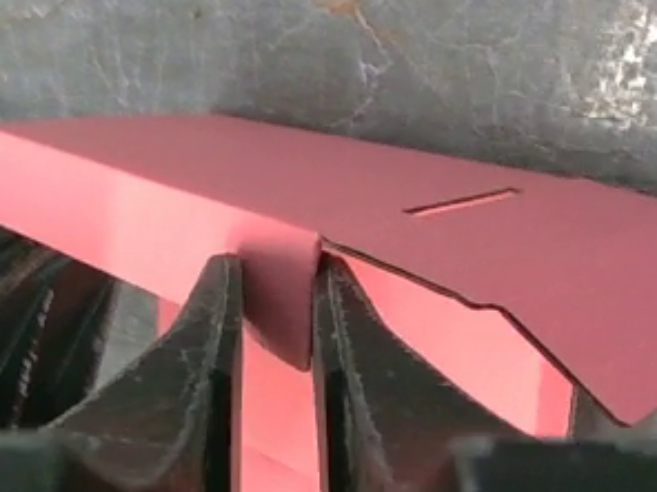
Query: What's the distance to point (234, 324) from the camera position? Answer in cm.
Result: 11.4 cm
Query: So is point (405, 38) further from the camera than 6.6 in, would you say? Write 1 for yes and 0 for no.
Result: 1
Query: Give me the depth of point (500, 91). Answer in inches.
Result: 8.2 in
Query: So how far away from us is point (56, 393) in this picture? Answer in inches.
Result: 9.9 in
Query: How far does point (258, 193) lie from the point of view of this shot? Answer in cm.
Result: 16.5 cm
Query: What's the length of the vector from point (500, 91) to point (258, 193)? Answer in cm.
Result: 7.5 cm
